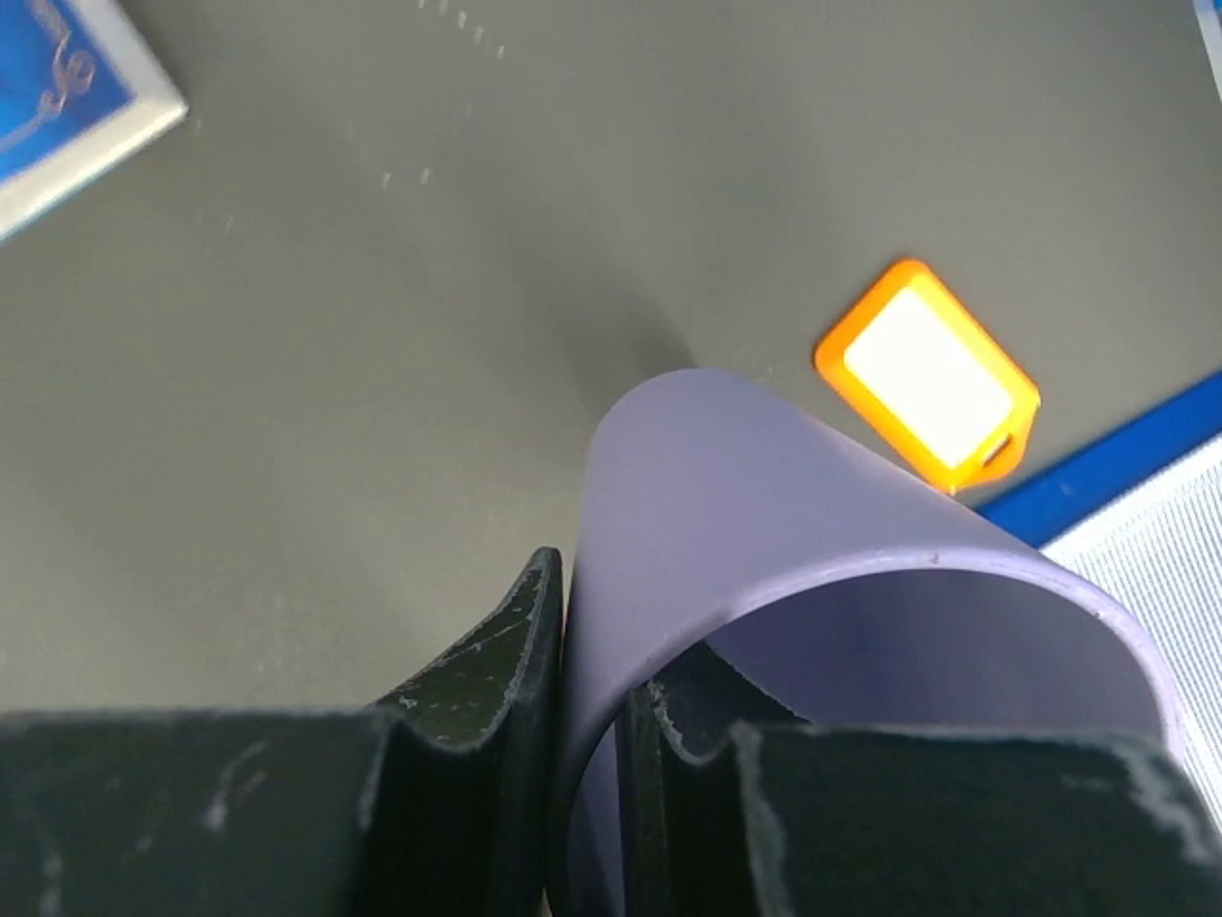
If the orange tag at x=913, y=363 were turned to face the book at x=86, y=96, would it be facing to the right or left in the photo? left
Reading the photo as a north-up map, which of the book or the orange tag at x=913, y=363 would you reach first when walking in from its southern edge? the orange tag
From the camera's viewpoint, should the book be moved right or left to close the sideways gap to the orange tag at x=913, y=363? right
